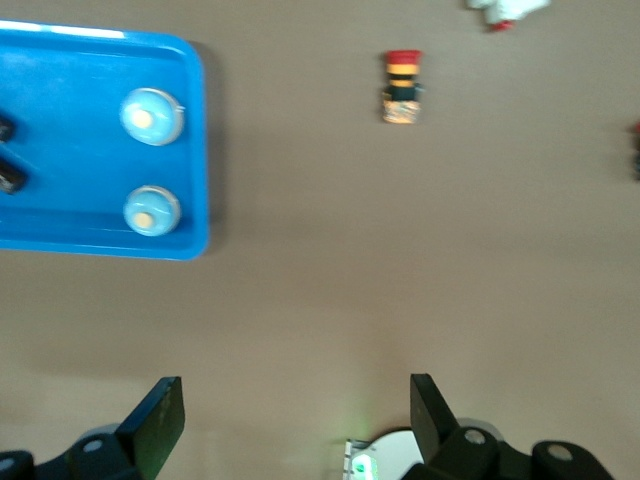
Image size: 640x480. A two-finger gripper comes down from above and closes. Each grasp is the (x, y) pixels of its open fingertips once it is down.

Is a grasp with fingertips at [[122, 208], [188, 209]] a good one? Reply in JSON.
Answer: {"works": true}

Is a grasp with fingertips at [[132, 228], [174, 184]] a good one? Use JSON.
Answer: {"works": true}

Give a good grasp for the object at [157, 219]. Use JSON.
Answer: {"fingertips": [[132, 182], [178, 233]]}

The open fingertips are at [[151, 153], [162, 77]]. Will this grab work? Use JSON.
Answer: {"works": true}

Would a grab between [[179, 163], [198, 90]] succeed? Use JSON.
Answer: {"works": false, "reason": "slips"}

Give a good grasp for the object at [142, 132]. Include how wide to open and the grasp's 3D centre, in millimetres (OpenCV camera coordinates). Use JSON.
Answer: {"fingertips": [[145, 78], [168, 152]], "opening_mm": 84, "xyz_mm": [-194, -146, 451]}

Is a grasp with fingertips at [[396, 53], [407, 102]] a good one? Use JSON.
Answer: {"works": false, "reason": "too_narrow"}

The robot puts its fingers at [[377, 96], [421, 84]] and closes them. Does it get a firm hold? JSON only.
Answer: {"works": true}

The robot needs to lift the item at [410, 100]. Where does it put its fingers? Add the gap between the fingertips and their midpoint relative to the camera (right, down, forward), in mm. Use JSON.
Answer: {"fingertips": [[375, 86], [425, 89]], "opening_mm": 58, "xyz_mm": [91, -178, 447]}

